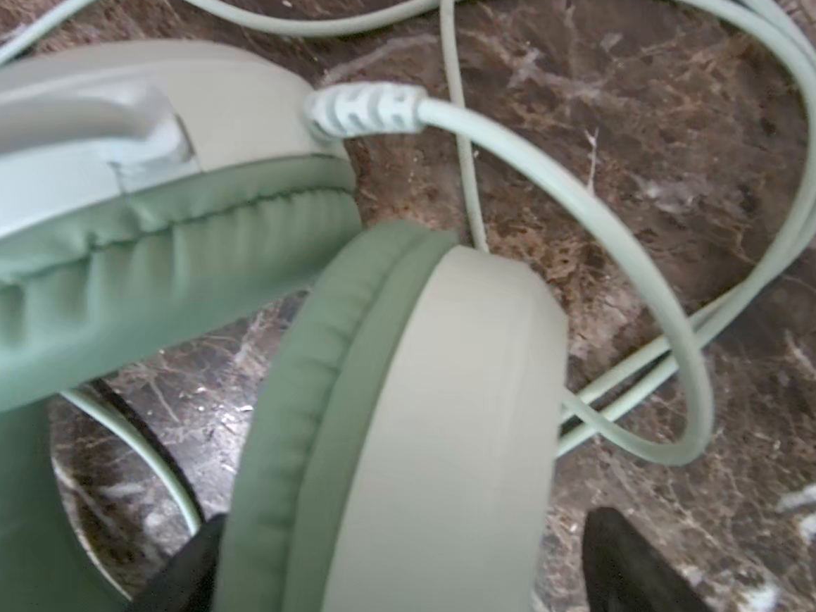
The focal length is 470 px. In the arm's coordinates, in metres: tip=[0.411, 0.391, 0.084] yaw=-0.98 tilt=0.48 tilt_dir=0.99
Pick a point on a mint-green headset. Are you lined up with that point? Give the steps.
Mint-green headset: pixel (127, 195)
Where the gripper would land: (448, 420)
Offset right in the picture ≈ -0.039 m
Offset up in the picture ≈ 0.061 m
Picture right, in the arm's axes = (cos(yaw), sin(yaw)) = (cos(-0.98), sin(-0.98)) = (0.557, -0.830)
Picture up, in the arm's axes = (-sin(yaw), cos(yaw)) = (0.830, 0.557)
Move = offset right * picture right + offset up * picture up = -0.039 * (0.557, -0.830) + 0.061 * (0.830, 0.557) = (0.029, 0.066) m
Goal = tip + move = (0.411, 0.391) + (0.029, 0.066) = (0.440, 0.457) m
Distance to move = sqrt(0.029^2 + 0.066^2) = 0.072 m
Lined up (within 0.02 m)? 0.072 >= 0.02, so no
